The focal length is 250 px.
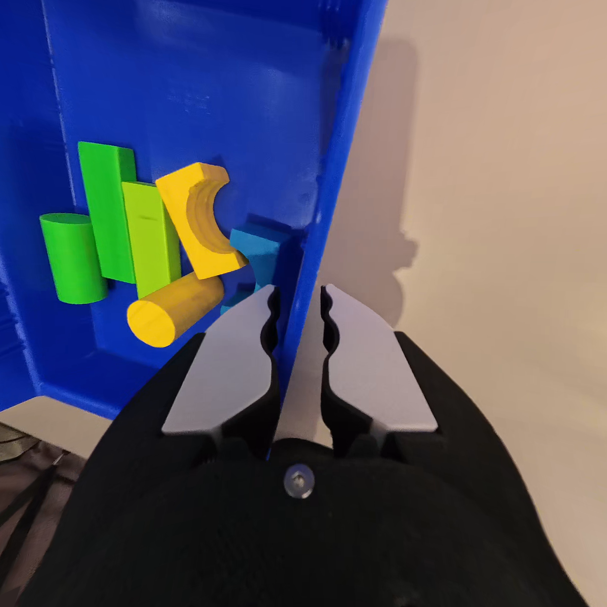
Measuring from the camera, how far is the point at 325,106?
13.6cm

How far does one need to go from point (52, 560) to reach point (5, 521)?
1.712ft

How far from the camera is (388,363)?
8.2 centimetres

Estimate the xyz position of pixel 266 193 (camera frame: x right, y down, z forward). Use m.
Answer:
(-0.023, -0.069, 0.159)

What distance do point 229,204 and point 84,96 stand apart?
110mm

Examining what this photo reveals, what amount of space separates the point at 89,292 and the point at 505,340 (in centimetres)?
29.6

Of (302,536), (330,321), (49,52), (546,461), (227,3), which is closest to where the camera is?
(302,536)

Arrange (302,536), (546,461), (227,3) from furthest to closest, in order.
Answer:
(546,461) > (227,3) > (302,536)

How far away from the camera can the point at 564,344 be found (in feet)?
0.535

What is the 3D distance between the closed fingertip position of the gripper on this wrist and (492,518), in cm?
11.4

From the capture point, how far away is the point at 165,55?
0.143 m

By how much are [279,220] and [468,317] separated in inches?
5.48

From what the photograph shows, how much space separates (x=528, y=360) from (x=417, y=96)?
17.7 cm

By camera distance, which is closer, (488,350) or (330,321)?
(330,321)

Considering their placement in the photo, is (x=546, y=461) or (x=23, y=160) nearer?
(x=23, y=160)

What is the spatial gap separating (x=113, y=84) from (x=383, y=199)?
0.581 feet

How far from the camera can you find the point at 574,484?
0.670ft

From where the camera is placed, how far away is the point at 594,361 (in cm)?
16.3

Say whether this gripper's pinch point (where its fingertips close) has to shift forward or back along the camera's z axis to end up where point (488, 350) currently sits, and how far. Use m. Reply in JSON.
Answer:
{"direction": "forward", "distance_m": 0.030}

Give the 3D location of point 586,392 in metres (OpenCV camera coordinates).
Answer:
(0.192, 0.060, 0.172)

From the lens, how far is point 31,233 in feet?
0.556

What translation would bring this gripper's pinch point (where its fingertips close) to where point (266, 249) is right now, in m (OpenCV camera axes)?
(-0.020, -0.024, 0.000)

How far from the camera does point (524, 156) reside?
0.131 metres

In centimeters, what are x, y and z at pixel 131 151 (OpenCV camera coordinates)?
(-10.9, -9.6, 16.2)

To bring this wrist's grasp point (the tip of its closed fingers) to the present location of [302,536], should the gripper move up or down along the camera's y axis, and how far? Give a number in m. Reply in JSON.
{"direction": "down", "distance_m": 0.046}

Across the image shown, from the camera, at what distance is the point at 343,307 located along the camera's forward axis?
0.109 m

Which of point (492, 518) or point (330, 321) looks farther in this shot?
point (330, 321)
